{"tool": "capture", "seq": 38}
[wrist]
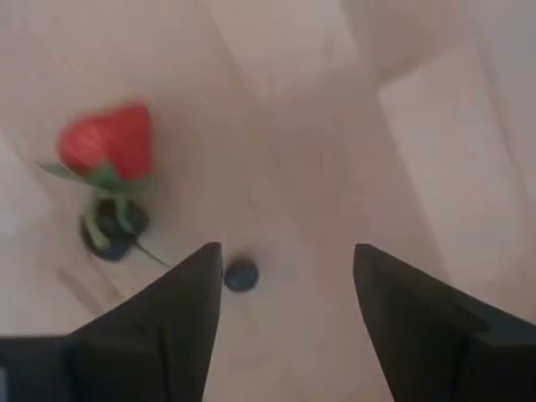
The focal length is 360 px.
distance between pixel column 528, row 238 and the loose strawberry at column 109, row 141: 7.4 inches
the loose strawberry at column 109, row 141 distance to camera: 4.7 inches
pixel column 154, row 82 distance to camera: 5.6 inches
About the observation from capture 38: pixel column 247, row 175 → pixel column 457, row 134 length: 3.6 inches
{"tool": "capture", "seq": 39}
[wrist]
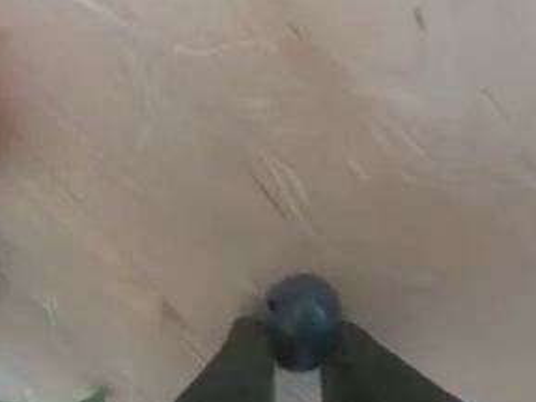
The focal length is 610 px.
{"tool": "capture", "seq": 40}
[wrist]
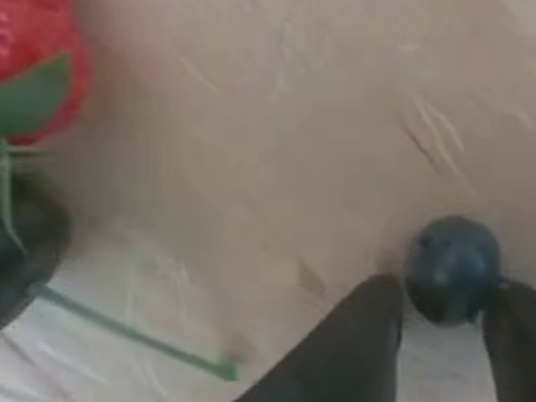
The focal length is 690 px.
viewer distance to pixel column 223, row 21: 4.1 inches
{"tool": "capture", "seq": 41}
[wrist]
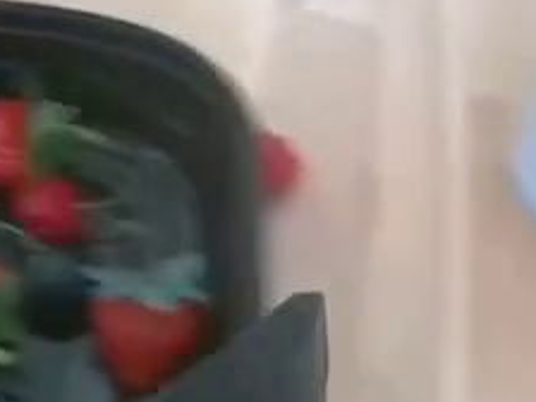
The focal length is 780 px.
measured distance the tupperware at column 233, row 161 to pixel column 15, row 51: 3.3 inches
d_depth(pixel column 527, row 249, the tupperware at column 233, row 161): 2.4 inches
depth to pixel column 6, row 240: 10.7 inches
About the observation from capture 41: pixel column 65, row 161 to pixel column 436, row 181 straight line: 5.9 inches
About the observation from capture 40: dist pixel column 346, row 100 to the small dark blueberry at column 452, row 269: 1.2 inches
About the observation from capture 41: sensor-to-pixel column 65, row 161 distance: 11.0 inches
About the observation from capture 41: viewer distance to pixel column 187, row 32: 13.5 inches
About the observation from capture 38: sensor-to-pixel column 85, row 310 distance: 6.6 inches
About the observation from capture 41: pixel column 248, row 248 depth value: 9.7 inches
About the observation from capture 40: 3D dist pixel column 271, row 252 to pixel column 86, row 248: 1.2 inches
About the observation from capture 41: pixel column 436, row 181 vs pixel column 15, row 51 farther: Pixel column 436, row 181
